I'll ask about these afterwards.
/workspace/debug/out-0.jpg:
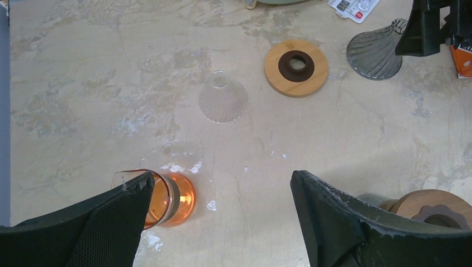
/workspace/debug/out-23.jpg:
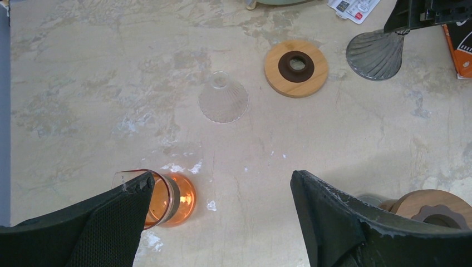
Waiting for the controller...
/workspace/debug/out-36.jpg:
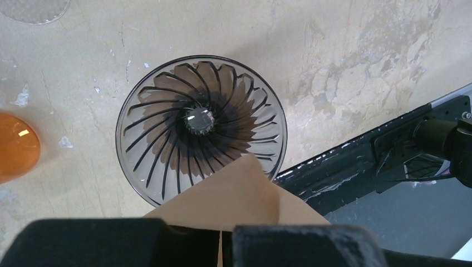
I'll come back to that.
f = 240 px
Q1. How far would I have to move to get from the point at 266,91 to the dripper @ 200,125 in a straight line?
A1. The dripper @ 200,125 lies at a distance from the point at 266,91 of about 85mm.

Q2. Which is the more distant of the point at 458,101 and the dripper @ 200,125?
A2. For the point at 458,101 versus the dripper @ 200,125, the deeper object is the point at 458,101.

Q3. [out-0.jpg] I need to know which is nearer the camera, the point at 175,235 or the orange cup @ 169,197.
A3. When the point at 175,235 and the orange cup @ 169,197 are compared by distance to the camera, the closer is the orange cup @ 169,197.

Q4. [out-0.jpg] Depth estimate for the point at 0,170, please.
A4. The point at 0,170 appears at a camera distance of 424mm.

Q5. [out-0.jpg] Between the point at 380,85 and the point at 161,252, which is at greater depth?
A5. For the point at 380,85 versus the point at 161,252, the deeper object is the point at 380,85.

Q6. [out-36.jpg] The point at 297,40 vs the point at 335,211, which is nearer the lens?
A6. Of the point at 335,211 and the point at 297,40, the one nearer the lens is the point at 297,40.

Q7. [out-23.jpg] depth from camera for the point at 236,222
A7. The distance from the camera to the point at 236,222 is 396mm.

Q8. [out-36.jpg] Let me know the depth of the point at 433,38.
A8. The scene depth at the point at 433,38 is 392mm.

